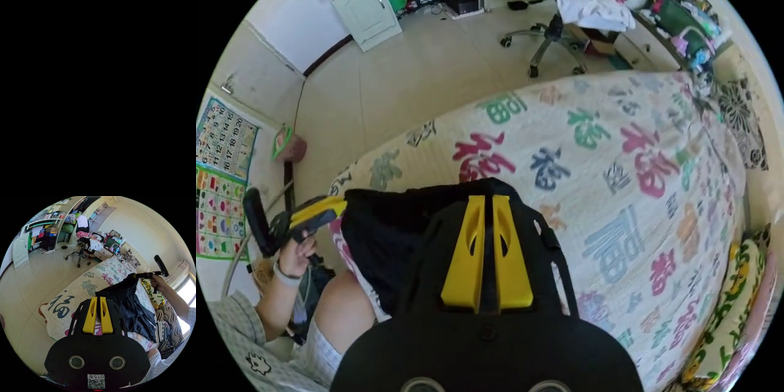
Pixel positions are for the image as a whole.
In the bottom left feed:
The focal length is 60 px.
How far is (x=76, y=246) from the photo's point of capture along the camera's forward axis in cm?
170.1

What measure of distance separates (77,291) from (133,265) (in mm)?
2245

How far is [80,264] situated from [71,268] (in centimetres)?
31.0

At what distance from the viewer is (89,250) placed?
1.593 m

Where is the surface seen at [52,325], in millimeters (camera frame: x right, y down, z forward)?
(-163, 106, 146)

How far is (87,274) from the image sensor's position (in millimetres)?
373

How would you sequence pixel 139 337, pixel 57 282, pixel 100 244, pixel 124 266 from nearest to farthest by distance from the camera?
pixel 139 337 < pixel 57 282 < pixel 100 244 < pixel 124 266

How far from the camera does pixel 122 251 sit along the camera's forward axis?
63.78 inches

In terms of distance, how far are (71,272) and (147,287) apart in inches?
82.34

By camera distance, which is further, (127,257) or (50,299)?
(127,257)

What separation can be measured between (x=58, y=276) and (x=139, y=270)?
8.819ft

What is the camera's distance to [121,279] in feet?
2.049

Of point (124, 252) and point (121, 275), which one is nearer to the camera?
point (121, 275)

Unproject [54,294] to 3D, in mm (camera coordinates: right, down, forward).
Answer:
(-619, -30, 671)

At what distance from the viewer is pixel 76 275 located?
1042 mm

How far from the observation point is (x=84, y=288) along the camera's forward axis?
0.277 m

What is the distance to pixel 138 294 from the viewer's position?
73.8cm
